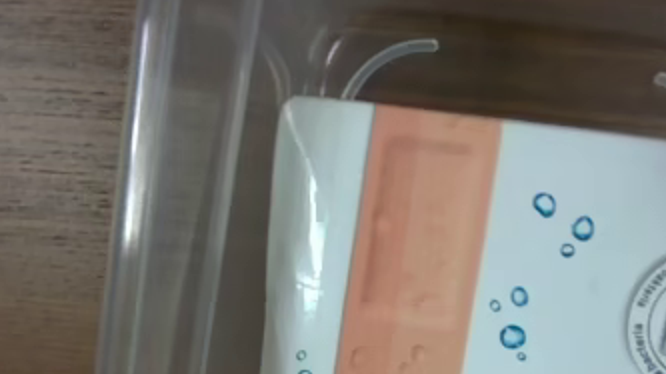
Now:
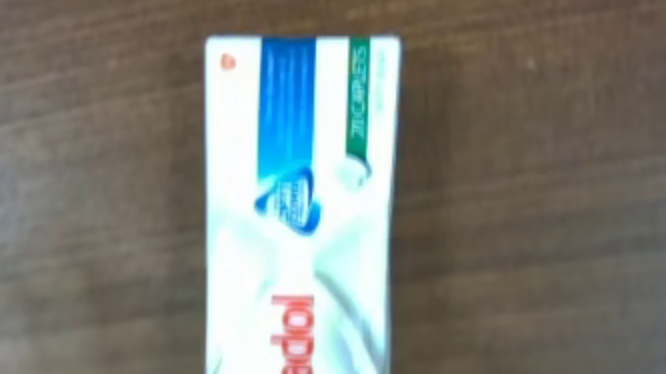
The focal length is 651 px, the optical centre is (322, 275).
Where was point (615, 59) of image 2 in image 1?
out of view
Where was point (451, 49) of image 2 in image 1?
out of view
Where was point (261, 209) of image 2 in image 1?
out of view
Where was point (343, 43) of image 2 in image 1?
out of view
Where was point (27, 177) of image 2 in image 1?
out of view
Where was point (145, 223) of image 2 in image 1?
out of view
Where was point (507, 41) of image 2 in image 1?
out of view
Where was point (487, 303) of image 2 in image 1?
out of view
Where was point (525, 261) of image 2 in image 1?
out of view
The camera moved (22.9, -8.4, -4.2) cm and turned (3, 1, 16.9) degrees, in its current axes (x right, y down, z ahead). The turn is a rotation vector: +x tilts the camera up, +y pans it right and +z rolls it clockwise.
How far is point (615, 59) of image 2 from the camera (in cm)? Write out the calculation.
In image 1: out of view, so can't triangulate
Depth by eye ≈ 18.9 cm
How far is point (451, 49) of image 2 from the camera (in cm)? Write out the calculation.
In image 1: out of view, so can't triangulate
Depth by eye ≈ 19.1 cm
